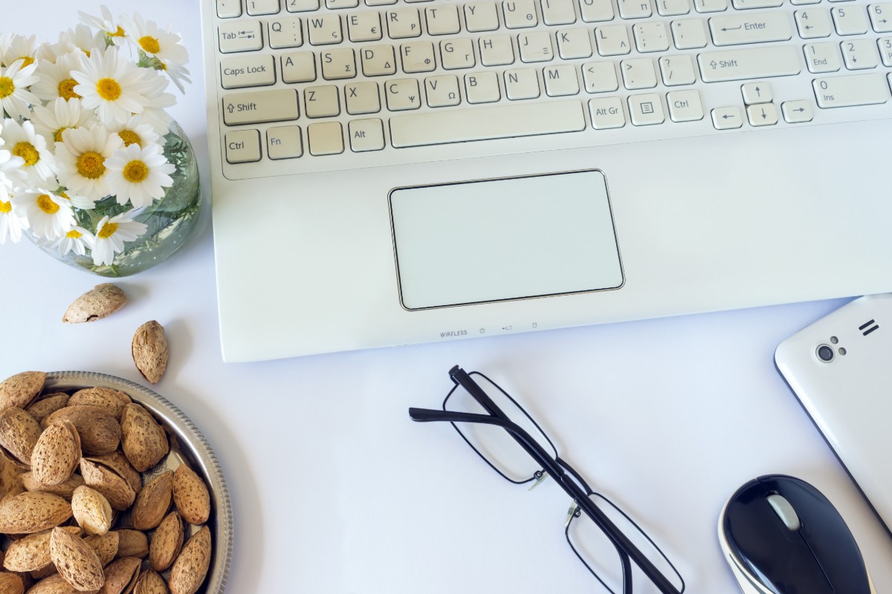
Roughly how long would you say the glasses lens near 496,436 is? approx. 5.7 centimeters
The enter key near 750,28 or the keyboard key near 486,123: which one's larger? the keyboard key
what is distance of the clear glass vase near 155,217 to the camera approx. 38.5 centimeters
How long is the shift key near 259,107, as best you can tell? approx. 3.4 centimeters
